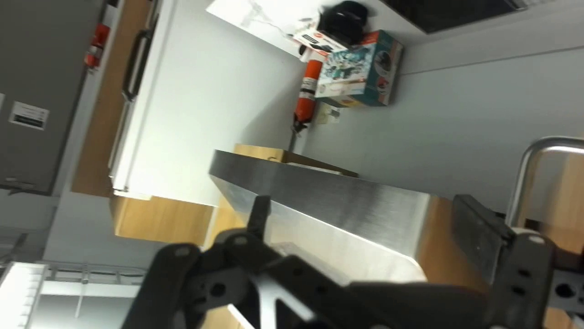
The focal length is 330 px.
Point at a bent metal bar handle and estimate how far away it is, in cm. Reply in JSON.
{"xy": [516, 210], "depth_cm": 52.7}
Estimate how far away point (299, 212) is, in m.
0.56
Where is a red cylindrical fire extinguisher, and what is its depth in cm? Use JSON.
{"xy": [307, 102], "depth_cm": 169.8}
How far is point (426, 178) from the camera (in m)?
1.10
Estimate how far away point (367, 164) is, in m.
1.32
